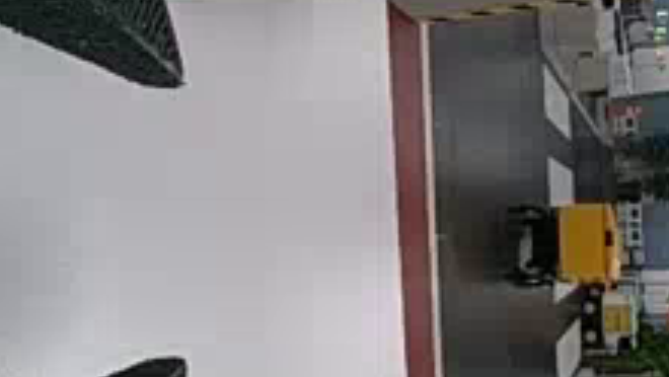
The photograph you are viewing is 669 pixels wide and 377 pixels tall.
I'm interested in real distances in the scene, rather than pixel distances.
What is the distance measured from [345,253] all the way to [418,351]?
8.262 ft

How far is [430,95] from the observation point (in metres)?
3.25

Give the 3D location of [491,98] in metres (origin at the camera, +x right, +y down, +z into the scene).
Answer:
(1.071, -0.612, 4.432)

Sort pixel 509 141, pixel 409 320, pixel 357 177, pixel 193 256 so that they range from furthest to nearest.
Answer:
pixel 509 141 > pixel 409 320 > pixel 357 177 > pixel 193 256

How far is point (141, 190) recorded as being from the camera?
0.30 m

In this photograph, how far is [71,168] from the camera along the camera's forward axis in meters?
0.27

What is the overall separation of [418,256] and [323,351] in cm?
255.5

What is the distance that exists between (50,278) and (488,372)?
3.98 meters

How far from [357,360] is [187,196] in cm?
20.2

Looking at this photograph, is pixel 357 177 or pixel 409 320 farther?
pixel 409 320

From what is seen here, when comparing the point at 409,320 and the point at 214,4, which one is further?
the point at 409,320

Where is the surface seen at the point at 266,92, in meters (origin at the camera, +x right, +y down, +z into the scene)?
(-0.038, -0.055, 0.395)

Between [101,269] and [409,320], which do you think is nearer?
[101,269]

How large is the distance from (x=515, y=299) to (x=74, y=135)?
4.83 meters

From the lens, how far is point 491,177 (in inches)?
169.62

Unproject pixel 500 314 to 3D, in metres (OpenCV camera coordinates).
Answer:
(1.116, 0.850, 4.309)

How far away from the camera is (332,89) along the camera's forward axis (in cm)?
46.9

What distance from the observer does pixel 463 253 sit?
3.66m

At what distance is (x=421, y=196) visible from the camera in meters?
3.06

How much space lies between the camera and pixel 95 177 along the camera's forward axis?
0.28m

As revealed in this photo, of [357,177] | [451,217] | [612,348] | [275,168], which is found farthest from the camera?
[612,348]

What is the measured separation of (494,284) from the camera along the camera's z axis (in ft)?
13.95

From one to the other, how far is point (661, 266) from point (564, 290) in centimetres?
411.0
